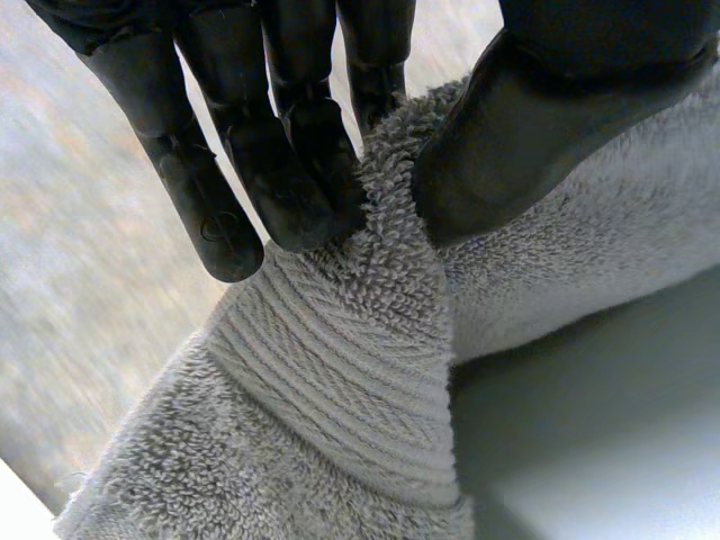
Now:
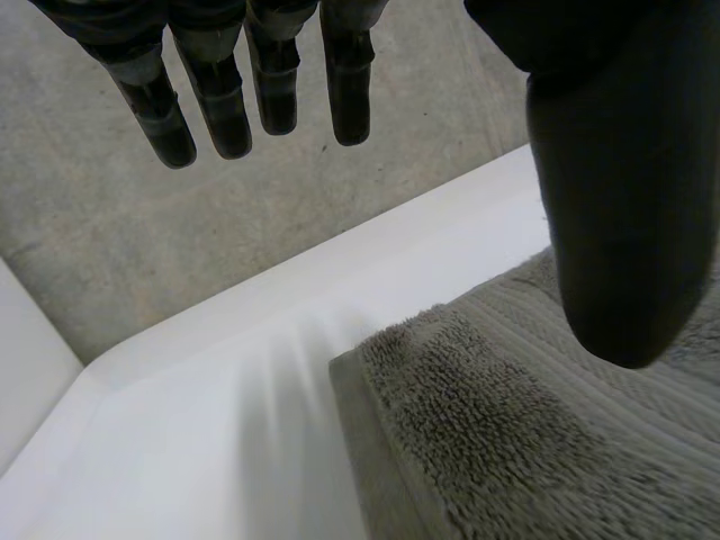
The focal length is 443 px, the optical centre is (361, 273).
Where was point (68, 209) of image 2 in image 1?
[88, 430]
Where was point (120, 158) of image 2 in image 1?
[130, 373]
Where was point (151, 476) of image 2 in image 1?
out of view
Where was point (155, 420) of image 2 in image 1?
out of view
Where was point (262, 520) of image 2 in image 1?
out of view
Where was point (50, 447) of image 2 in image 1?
out of view
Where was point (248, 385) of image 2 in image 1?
out of view
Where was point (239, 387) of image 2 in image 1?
out of view
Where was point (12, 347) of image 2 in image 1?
out of view
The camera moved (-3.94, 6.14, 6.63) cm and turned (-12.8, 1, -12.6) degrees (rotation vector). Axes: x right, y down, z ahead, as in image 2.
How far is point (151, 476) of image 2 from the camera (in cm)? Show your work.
Same point in image 1: out of view, so can't triangulate
Estimated depth ≈ 24.2 cm
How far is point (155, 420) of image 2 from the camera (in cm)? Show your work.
Same point in image 1: out of view, so can't triangulate
Estimated depth ≈ 30.0 cm
